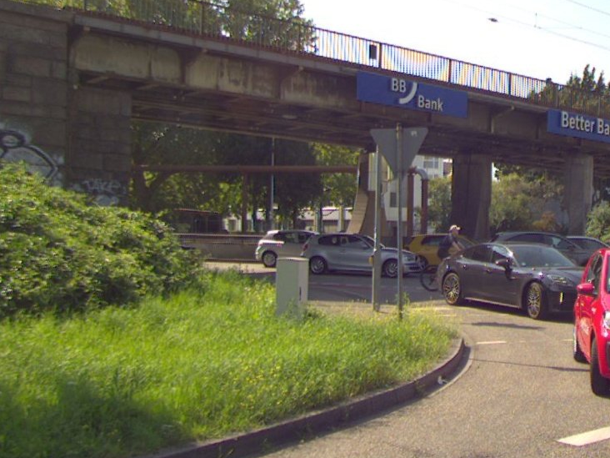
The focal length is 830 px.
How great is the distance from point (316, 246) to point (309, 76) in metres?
5.51

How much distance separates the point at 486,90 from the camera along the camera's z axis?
29612mm

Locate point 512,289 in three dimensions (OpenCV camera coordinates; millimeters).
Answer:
(4212, 1166, 16349)

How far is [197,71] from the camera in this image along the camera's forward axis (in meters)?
24.6

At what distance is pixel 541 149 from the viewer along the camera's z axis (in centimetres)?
3852

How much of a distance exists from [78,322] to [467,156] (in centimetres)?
2807

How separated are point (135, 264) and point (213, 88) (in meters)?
12.5

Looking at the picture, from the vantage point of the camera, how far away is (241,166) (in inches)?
2212

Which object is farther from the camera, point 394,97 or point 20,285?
point 394,97

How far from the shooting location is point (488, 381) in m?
8.78

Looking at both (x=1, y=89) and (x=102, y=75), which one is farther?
(x=102, y=75)

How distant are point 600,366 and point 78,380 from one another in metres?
4.86

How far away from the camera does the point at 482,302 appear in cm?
1816

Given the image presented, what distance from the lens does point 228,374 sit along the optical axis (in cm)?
694

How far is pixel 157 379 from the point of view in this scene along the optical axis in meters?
7.01

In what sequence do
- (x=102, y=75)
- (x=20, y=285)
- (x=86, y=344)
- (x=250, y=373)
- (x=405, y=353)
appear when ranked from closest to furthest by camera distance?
(x=250, y=373), (x=86, y=344), (x=405, y=353), (x=20, y=285), (x=102, y=75)

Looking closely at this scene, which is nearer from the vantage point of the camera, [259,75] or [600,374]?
[600,374]

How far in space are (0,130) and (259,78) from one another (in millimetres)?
8019

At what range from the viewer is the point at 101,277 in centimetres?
1132

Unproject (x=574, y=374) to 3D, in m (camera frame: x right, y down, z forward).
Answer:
(3.13, 1.61, 9.23)

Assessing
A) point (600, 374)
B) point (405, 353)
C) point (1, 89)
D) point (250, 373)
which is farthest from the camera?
point (1, 89)

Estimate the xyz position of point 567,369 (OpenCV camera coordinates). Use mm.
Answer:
(3148, 1613, 9532)

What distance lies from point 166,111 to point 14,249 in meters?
22.2
